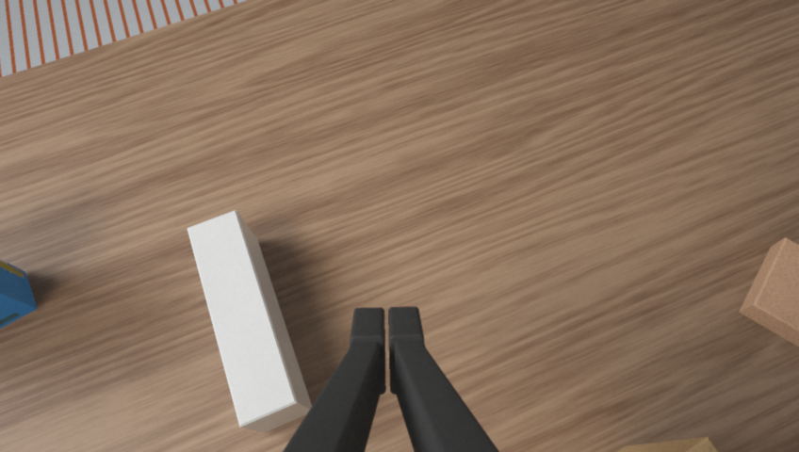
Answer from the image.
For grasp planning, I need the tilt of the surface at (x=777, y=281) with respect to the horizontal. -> Roughly 0°.
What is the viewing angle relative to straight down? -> Roughly 25°.
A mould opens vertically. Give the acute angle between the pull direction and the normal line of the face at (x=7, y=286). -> Roughly 90°.
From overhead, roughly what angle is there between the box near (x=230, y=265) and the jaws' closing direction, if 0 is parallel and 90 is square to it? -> Roughly 69°.
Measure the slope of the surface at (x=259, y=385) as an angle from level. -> Roughly 0°.
